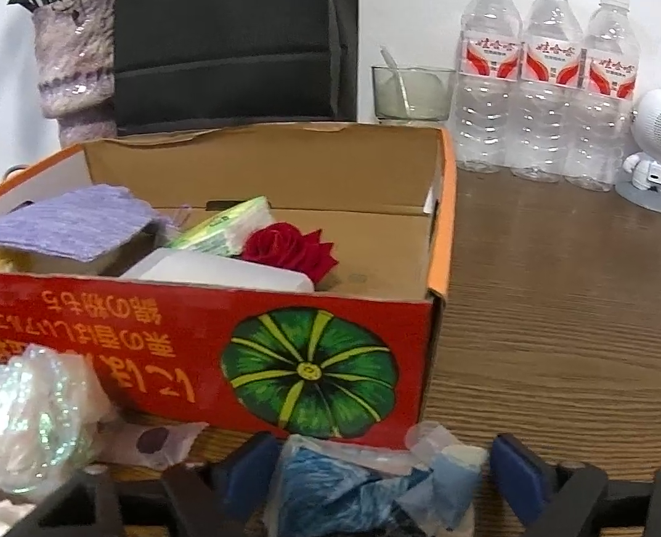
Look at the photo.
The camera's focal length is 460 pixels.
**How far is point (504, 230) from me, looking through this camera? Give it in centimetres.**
About 33.8 cm

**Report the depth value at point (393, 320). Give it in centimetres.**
About 12.7 cm

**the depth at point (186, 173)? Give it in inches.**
About 14.8 in

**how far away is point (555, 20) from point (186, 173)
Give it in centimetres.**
About 38.6 cm

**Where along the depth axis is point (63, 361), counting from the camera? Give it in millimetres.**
About 137 mm

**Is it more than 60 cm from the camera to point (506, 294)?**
Nope

